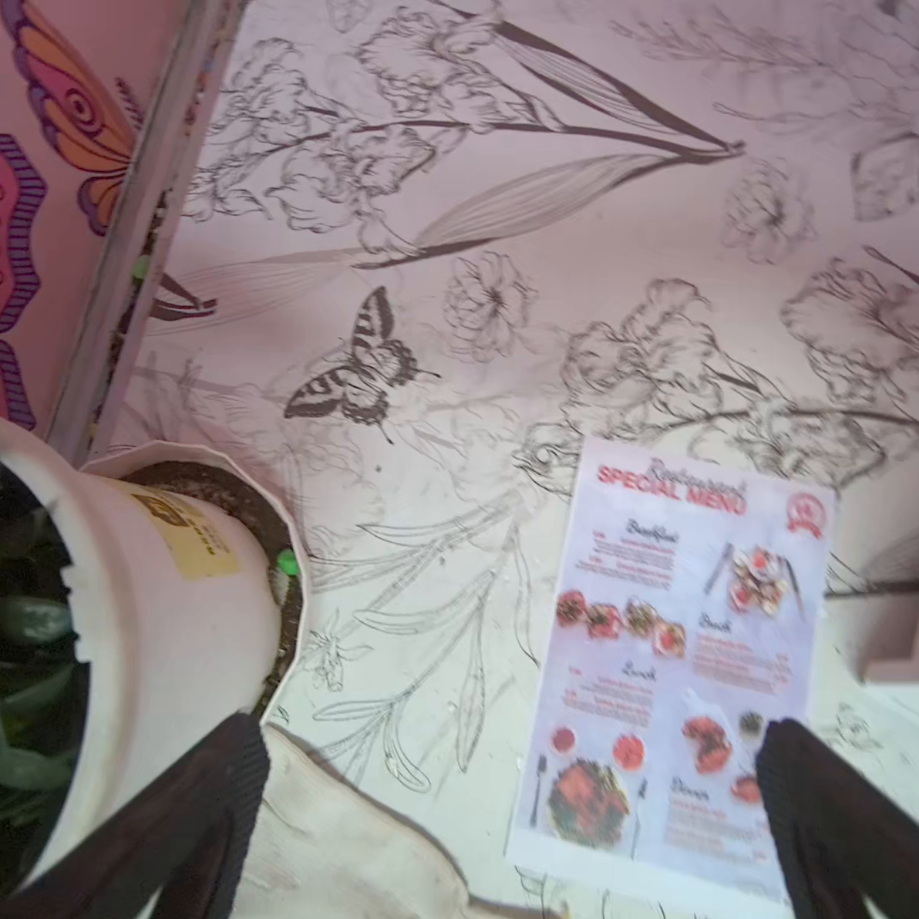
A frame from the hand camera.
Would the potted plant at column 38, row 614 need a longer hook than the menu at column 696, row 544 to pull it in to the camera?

no

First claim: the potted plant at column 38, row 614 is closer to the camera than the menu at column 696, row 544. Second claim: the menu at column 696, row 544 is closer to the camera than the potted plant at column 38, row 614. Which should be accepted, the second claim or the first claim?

the first claim

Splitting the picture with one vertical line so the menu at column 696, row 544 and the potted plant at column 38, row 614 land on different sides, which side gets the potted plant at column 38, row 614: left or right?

left

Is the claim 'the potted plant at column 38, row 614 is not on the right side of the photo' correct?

yes

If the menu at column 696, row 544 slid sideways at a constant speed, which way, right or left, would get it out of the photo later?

left

